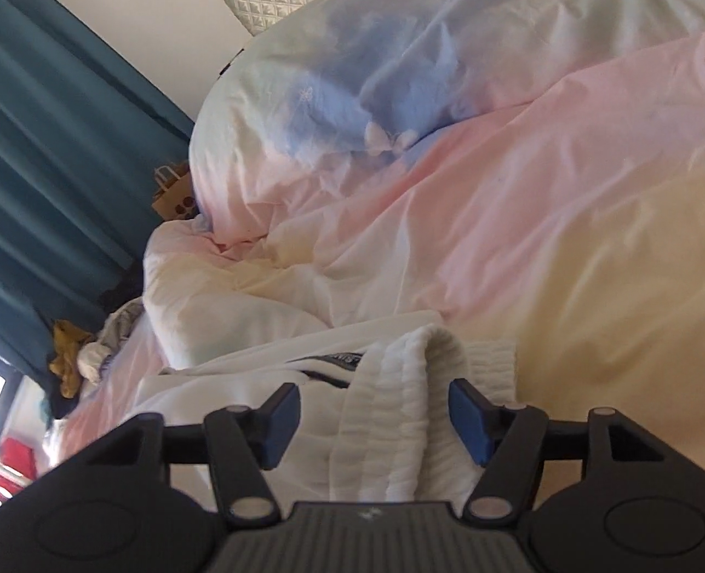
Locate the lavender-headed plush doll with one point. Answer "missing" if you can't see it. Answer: missing
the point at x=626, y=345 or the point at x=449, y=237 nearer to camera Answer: the point at x=626, y=345
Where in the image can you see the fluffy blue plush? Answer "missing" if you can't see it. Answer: missing
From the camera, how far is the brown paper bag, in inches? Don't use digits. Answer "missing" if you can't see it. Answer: sixty inches
